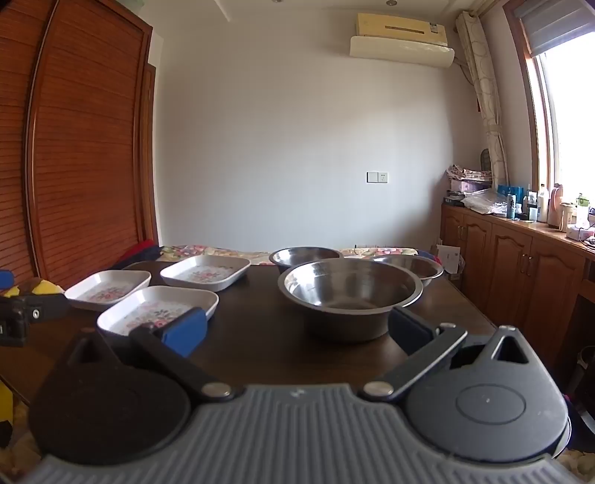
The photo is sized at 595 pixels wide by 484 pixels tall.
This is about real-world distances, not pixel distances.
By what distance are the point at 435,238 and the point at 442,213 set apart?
0.230 m

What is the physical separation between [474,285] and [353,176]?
1.248m

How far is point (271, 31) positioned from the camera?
1863 mm

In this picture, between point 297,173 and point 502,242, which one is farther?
point 297,173

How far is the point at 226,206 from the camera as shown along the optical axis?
2253 mm

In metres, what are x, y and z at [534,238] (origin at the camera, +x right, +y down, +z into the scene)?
(1.163, -0.042, 1.013)

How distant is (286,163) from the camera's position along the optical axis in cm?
214.3

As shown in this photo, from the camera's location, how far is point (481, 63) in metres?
1.457

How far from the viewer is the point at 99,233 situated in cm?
92.4

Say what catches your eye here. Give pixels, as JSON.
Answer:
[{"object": "plates", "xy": [156, 309]}, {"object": "big bowl", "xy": [349, 294]}]

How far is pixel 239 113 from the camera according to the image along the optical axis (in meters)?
2.063

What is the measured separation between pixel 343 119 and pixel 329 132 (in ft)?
0.529

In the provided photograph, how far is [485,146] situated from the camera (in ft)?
6.383

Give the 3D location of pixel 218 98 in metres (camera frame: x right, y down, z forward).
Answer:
(-0.709, -1.270, 2.038)

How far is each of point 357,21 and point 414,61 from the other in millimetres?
575

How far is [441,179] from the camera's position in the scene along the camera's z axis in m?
2.076

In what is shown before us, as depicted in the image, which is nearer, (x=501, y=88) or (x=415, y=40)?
(x=501, y=88)

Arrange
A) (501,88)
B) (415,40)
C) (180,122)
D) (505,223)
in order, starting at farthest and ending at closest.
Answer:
(180,122), (415,40), (501,88), (505,223)
